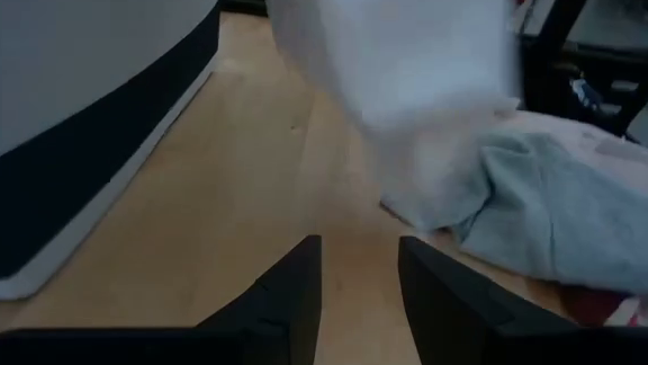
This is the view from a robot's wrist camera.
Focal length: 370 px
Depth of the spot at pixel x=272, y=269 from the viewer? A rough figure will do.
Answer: 8 centimetres
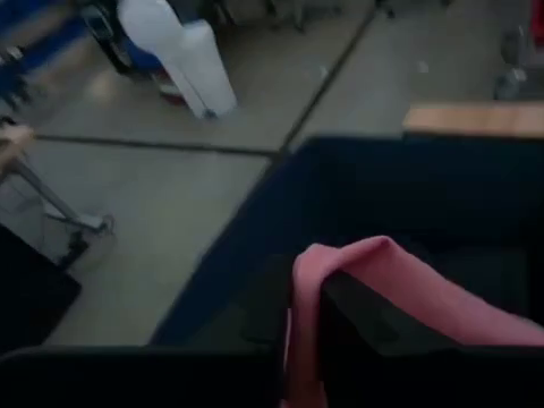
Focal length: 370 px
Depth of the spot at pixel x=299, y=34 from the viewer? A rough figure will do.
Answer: 327 centimetres
